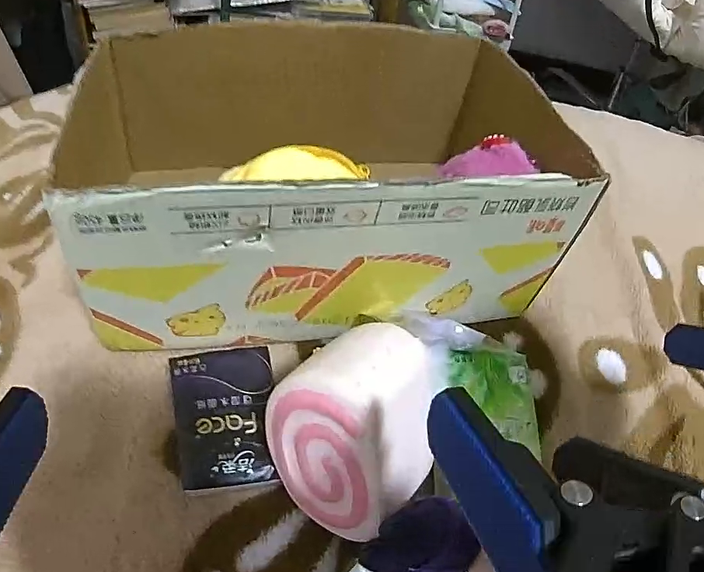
Which is more close to camera, the point at x=215, y=145 or the point at x=106, y=241?
point at x=106, y=241
Please report the distance between the lens and the point at x=464, y=427. In m, please.
0.100
In this image, is the point at x=99, y=63 over 0.086 meters away from the camera?
Yes
What depth would a depth sensor at the camera report for the point at x=165, y=536 in m?
0.182
Say the depth of the point at x=291, y=546. In m, please.
0.192
